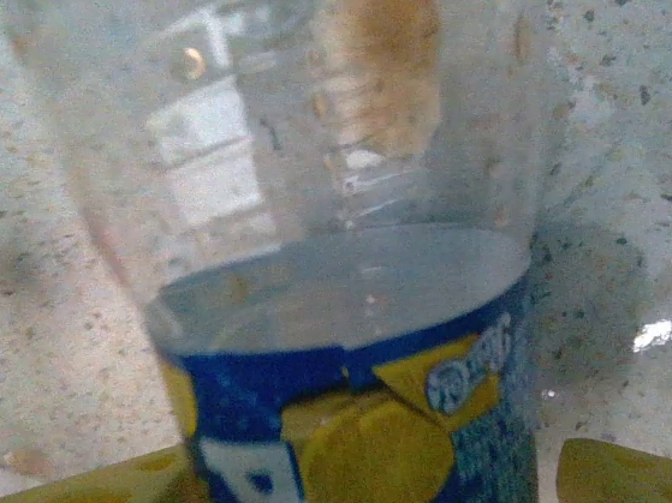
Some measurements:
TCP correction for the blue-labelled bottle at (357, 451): 0cm to the left; 3cm up.
